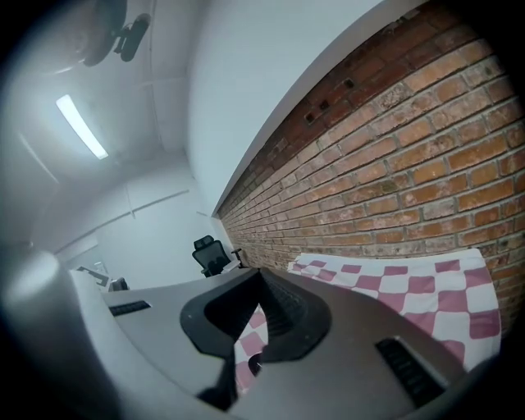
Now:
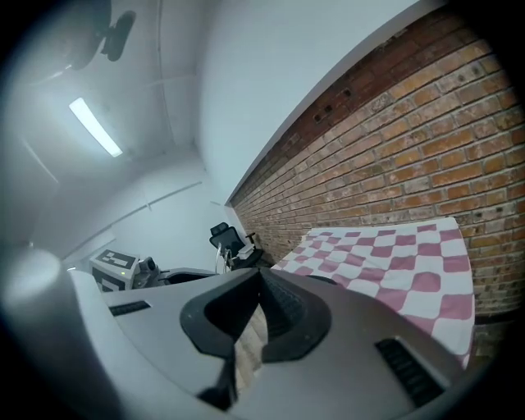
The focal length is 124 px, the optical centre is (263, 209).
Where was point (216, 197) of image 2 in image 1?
[202, 207]
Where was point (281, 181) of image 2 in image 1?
[267, 196]
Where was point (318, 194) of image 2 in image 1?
[310, 214]
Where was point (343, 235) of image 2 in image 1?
[339, 268]
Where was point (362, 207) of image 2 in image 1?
[365, 234]
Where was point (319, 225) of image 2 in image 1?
[310, 251]
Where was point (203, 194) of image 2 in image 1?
[189, 204]
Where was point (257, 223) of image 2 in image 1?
[243, 239]
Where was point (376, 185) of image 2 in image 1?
[386, 208]
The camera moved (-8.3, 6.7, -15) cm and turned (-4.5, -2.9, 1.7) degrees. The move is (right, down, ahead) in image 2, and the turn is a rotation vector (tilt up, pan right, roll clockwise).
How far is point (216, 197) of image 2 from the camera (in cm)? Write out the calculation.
Match in image 1: (202, 207)
Lens distortion: small
With the camera's turn undone = (202, 207) rotated by (4.5, 2.9, -1.7) degrees = (209, 199)
Shift in x = 209 − 216 = -7 px, too small to triangulate
Depth by eye ≈ 253.5 cm
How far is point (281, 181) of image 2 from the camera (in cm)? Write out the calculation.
Match in image 1: (267, 196)
Lens distortion: small
With the camera's turn undone = (267, 196) rotated by (4.5, 2.9, -1.7) degrees = (273, 186)
Shift in x = 273 − 281 = -8 px, too small to triangulate
Depth by eye ≈ 97.8 cm
